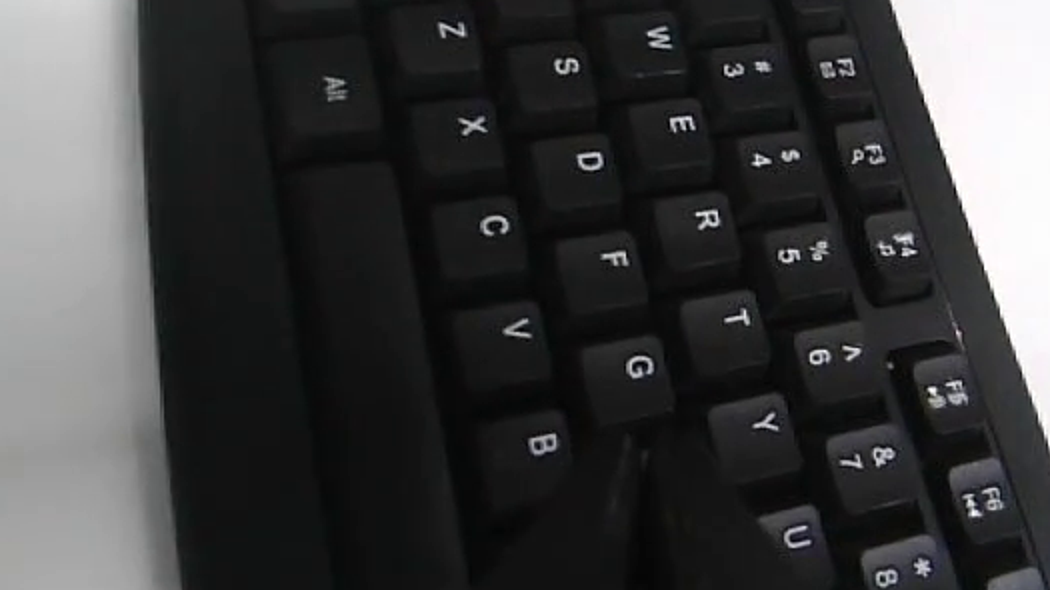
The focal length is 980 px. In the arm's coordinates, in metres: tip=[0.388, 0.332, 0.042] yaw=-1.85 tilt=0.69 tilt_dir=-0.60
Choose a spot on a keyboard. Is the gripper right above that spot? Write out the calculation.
Keyboard: at (541, 149)
Where the gripper would land: (577, 560)
Offset right in the image ≈ -0.008 m
Offset up in the image ≈ 0.069 m
Image right, in the arm's axes = (cos(yaw), sin(yaw)) = (cos(-1.85), sin(-1.85)) = (-0.276, -0.961)
Image up, in the arm's axes = (-sin(yaw), cos(yaw)) = (0.961, -0.276)
Move = offset right · image right + offset up · image up = -0.008 · (-0.276, -0.961) + 0.069 · (0.961, -0.276) = (0.069, -0.011) m
Goal = tip + move = (0.388, 0.332) + (0.069, -0.011) = (0.457, 0.321) m
Length of the move = √(0.069² + (-0.011)²) = 0.070 m
Lined up (within 0.02 m)? 0.070 ≥ 0.02, so no
